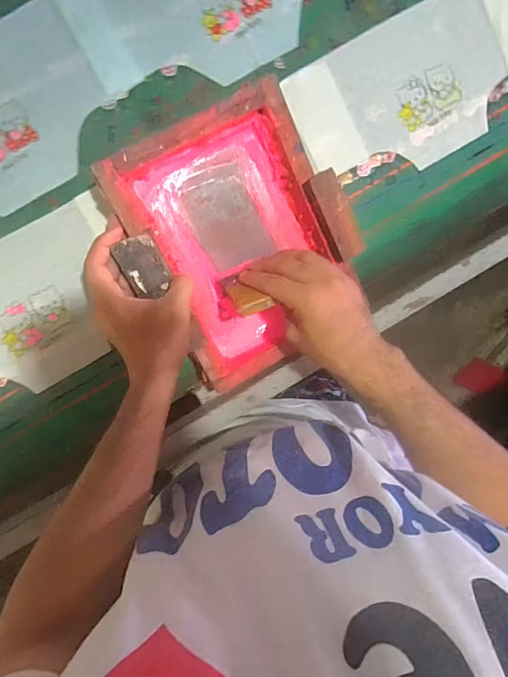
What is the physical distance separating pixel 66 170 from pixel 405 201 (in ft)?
1.318

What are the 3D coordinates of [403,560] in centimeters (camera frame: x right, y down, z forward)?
(8.0, 12.0, 21.5)

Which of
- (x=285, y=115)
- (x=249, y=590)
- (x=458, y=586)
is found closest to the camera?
(x=458, y=586)

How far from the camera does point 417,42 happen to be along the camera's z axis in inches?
18.88

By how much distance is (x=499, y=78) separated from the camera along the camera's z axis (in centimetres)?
49.9

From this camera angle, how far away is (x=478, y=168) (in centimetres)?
50.5

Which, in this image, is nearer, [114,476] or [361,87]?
[114,476]

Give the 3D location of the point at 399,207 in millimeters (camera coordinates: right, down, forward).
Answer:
(180, -162, 496)

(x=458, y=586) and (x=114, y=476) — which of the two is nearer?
(x=458, y=586)

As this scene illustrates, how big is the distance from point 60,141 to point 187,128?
0.159m

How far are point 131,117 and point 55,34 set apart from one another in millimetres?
112

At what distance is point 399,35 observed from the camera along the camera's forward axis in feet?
1.562

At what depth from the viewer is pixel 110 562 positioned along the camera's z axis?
13.18 inches

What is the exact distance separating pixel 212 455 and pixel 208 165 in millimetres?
313

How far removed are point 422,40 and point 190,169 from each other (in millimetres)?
326

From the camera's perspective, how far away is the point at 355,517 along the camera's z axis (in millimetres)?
260

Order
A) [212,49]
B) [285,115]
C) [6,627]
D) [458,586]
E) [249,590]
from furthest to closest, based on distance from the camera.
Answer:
[212,49], [285,115], [6,627], [249,590], [458,586]

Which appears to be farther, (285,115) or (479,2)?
(479,2)

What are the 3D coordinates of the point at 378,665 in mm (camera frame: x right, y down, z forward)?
(54, 142, 173)

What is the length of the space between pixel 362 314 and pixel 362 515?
0.187m

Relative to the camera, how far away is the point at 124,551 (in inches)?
13.43

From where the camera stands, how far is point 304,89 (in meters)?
0.465

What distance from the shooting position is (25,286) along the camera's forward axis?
45.7 centimetres
